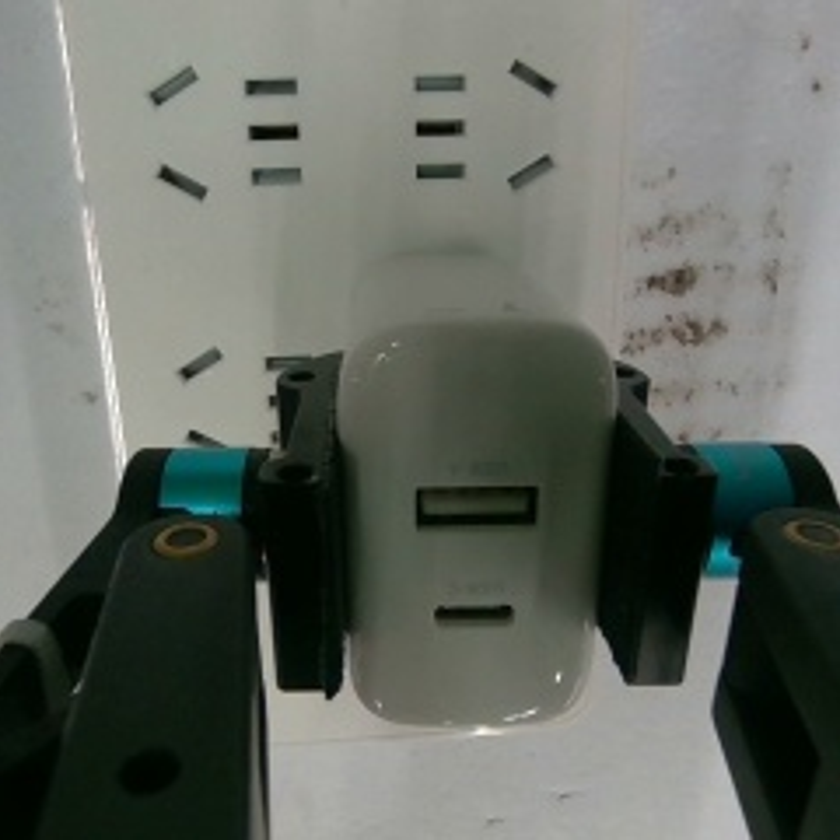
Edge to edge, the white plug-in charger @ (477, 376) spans 0.03 metres.
